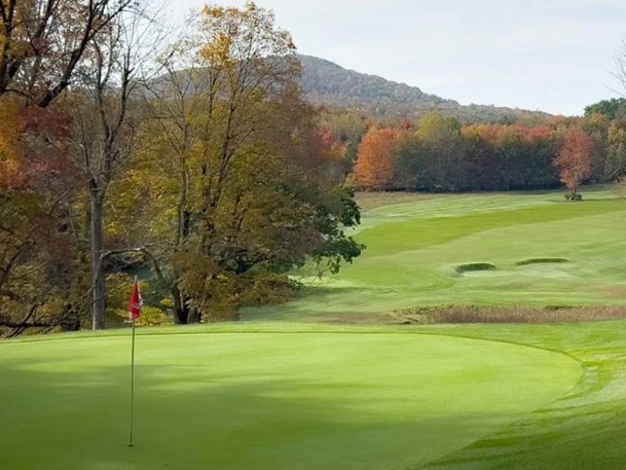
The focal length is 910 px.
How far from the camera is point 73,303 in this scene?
3467 centimetres

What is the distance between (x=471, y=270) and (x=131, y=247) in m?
25.3

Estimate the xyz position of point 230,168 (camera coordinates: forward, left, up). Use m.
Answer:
(36.99, 3.28, 2.69)

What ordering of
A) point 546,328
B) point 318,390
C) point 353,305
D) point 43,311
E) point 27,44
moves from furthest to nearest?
1. point 353,305
2. point 43,311
3. point 27,44
4. point 546,328
5. point 318,390

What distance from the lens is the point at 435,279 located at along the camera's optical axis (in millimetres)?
52767

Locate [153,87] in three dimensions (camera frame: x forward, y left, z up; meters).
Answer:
(35.16, 6.02, 5.58)

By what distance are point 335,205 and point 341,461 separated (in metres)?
32.3

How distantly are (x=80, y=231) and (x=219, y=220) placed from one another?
20.8ft

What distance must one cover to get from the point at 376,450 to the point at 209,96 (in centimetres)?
2938

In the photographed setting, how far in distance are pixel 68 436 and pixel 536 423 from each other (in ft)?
16.3

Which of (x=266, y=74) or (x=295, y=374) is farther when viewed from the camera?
(x=266, y=74)

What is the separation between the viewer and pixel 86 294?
34406 millimetres

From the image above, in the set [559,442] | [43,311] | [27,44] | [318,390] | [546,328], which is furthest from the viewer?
[43,311]

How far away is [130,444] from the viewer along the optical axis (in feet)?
30.6

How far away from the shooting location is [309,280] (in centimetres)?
5642

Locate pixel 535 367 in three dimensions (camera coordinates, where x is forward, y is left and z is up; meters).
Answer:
(13.25, -3.28, -1.96)

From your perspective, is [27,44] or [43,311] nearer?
[27,44]

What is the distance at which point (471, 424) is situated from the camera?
9.78 meters

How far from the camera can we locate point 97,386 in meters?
12.3

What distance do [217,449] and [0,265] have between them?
949 inches

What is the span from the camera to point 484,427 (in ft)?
31.7

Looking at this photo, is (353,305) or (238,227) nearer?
(238,227)

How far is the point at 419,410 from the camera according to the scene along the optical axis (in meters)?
10.5
